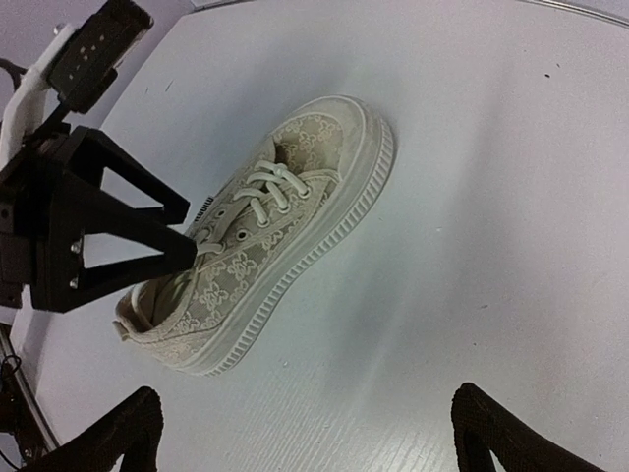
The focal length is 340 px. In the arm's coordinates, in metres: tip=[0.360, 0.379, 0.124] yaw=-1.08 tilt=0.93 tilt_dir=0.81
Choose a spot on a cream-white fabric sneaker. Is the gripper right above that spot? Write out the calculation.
Cream-white fabric sneaker: pixel (315, 176)
Going straight down, the gripper lands at: (386, 387)
Gap right in the image ≈ -0.029 m
Gap up in the image ≈ 0.133 m
Image right, in the arm's axes = (cos(yaw), sin(yaw)) = (cos(-1.08), sin(-1.08)) = (0.471, -0.882)
Image up, in the arm's axes = (-sin(yaw), cos(yaw)) = (0.882, 0.471)
Move = gap right * image right + gap up * image up = -0.029 * (0.471, -0.882) + 0.133 * (0.882, 0.471) = (0.104, 0.088) m
New position = tip + move = (0.360, 0.379) + (0.104, 0.088) = (0.464, 0.467) m
Distance to move = sqrt(0.104^2 + 0.088^2) = 0.136 m
Lined up (within 0.02 m)? 0.136 >= 0.02, so no
